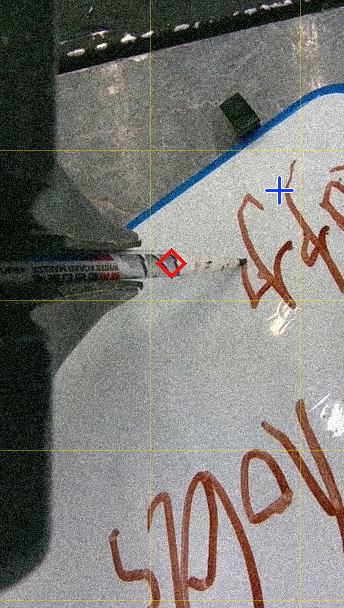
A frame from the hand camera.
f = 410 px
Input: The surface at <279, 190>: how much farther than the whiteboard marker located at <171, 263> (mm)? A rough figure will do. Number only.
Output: 39
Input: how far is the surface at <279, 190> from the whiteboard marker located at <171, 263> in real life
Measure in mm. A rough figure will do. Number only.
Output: 75
